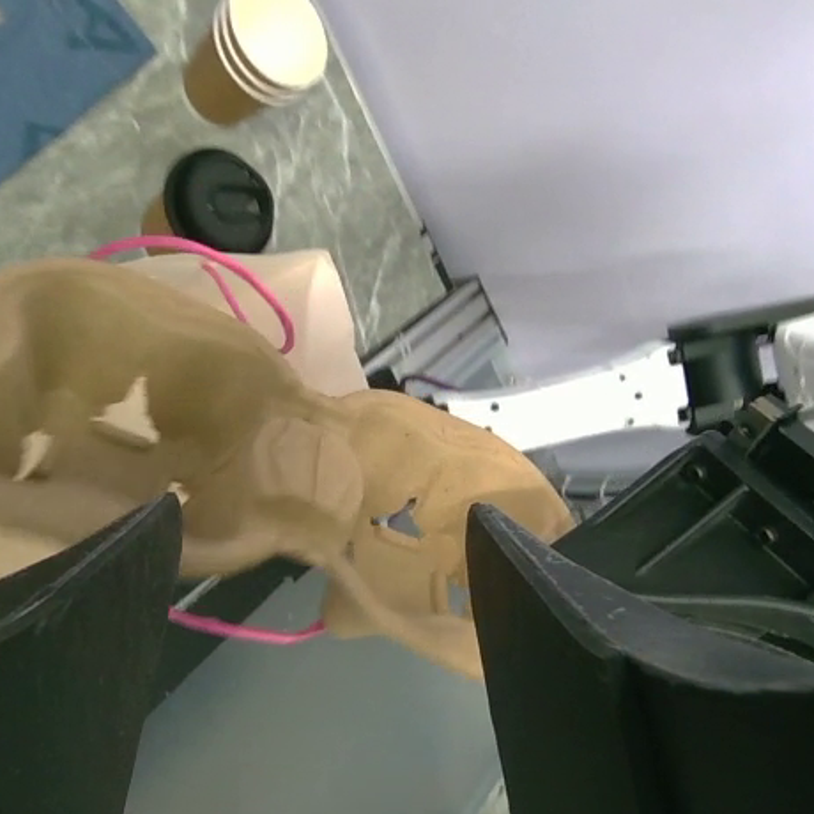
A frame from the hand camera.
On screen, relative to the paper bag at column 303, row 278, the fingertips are lower.
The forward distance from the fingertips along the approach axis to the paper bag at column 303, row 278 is 7.5 inches.
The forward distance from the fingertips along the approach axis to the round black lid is 14.5 inches.
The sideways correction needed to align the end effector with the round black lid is 3.8 inches to the left.
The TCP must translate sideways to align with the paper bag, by 0.8 inches to the left.
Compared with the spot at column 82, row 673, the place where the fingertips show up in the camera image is higher.
